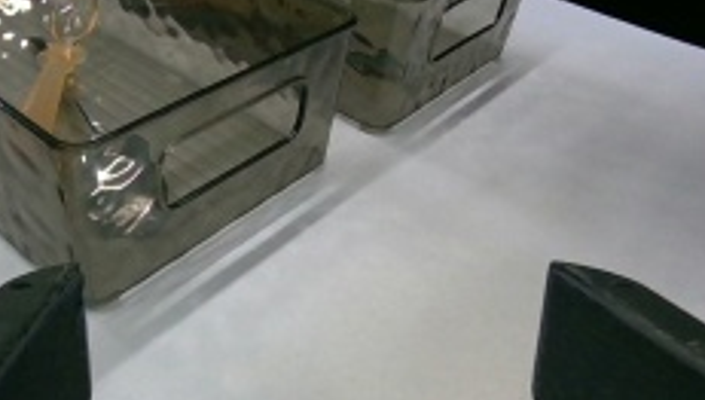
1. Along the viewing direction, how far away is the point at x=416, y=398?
0.238 metres
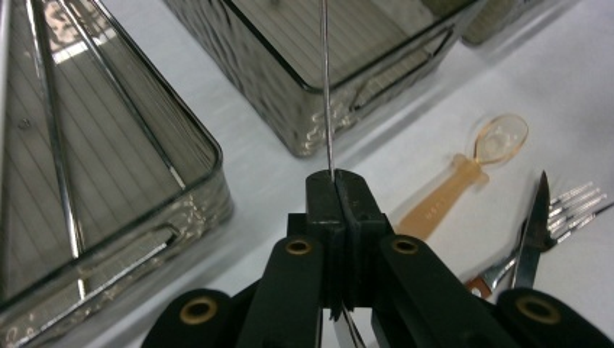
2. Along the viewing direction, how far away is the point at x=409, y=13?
0.254 metres
